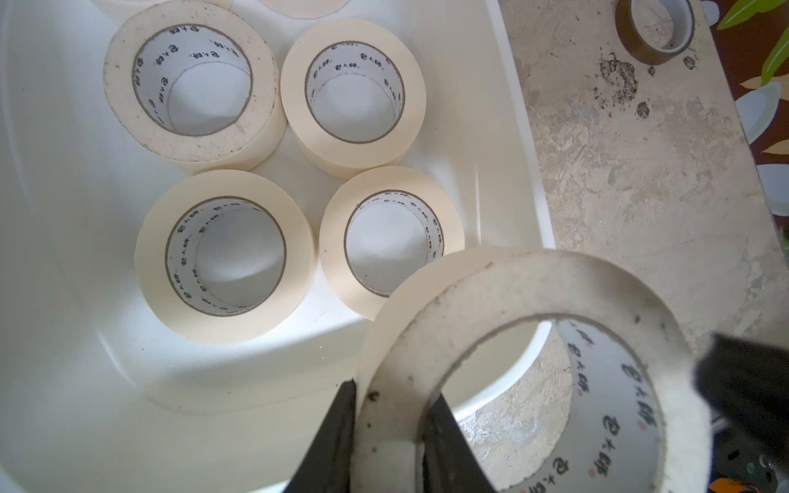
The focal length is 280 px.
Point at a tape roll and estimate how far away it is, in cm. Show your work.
Position in the image: (349, 47)
Edges: (331, 22), (376, 167)
Apparent span = sqrt((376 - 331)^2 + (167 - 22)^2) = 152 px
Physical span: about 11.6 cm
Depth = focal length * physical span / apparent span = 280 * 11.6 / 152 = 21.4 cm
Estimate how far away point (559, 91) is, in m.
0.302
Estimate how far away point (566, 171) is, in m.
0.295
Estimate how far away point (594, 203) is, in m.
0.298
